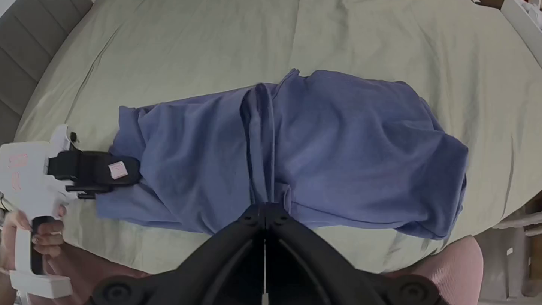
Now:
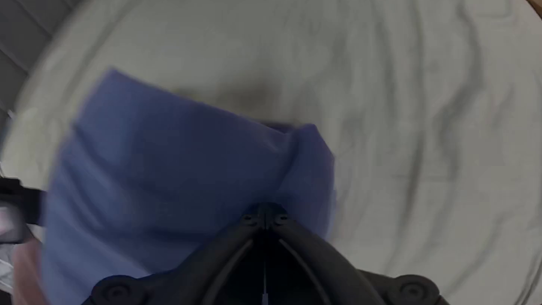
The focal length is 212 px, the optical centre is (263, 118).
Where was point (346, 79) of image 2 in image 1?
[238, 71]
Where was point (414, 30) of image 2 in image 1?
[290, 30]
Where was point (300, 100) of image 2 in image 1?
[211, 87]
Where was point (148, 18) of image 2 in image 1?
[120, 54]
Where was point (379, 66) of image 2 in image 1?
[260, 59]
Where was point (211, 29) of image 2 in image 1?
[162, 57]
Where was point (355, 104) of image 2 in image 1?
[241, 83]
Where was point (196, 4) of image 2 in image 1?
[152, 41]
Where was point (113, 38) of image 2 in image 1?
[96, 72]
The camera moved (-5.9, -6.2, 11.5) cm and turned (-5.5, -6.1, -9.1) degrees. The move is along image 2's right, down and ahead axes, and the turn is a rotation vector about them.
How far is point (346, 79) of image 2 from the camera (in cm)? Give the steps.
In image 1: (238, 71)
Lens distortion: too large to triangulate
Depth by eye: about 16.2 cm
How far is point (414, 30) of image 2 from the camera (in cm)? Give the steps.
In image 1: (290, 30)
Lens distortion: too large to triangulate
Depth by eye: about 17.1 cm
